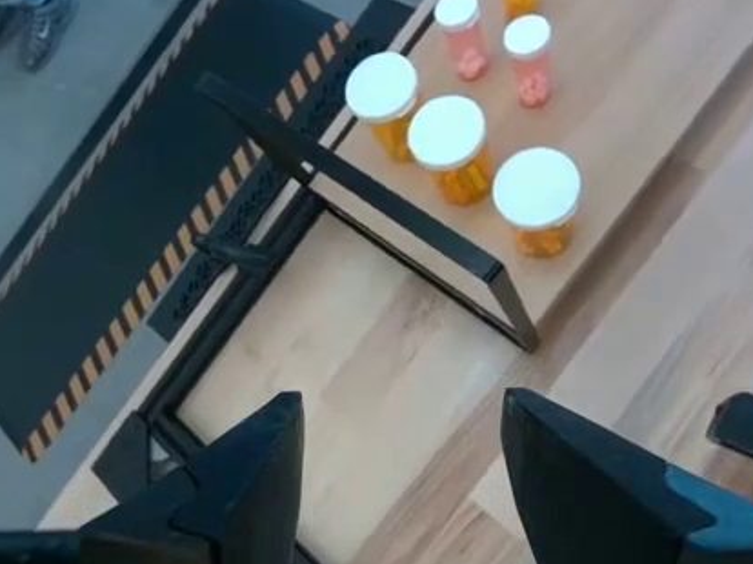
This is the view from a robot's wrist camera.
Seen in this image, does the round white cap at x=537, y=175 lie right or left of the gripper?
Right
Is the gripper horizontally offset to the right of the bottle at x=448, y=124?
No
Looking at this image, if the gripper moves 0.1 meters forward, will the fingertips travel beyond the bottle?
No
